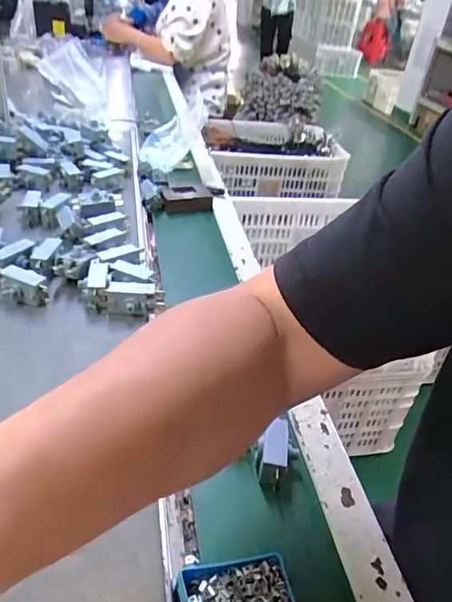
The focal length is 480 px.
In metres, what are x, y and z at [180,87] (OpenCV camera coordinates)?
(-0.168, -0.794, 1.787)

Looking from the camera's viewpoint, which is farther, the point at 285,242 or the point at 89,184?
the point at 285,242

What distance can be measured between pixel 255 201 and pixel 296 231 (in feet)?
0.451

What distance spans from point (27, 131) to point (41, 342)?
1.340 feet

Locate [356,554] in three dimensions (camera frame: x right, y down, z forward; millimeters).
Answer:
(95, 184, 349)

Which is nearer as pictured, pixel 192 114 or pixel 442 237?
pixel 442 237

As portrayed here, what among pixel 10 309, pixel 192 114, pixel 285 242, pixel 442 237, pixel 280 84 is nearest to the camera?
pixel 442 237

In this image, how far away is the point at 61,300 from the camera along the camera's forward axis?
0.498 metres

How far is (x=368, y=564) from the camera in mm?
344

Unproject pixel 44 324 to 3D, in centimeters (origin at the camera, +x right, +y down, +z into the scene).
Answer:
(-17.7, 2.3, 47.0)

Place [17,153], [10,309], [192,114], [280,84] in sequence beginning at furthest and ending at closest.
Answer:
[280,84], [192,114], [17,153], [10,309]

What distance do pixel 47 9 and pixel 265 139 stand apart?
0.942 m

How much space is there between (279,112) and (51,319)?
2457 mm

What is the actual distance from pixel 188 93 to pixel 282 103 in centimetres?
95.9

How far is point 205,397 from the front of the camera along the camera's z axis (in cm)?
20.6

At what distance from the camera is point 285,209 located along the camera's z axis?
1194 millimetres

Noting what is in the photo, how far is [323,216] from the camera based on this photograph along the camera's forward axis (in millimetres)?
1241

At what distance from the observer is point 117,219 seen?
604 millimetres

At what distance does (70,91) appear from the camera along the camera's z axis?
0.950 m

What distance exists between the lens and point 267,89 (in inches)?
103.67

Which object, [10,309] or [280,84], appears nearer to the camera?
[10,309]

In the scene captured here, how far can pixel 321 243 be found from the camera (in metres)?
0.295

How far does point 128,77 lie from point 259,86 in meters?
1.093
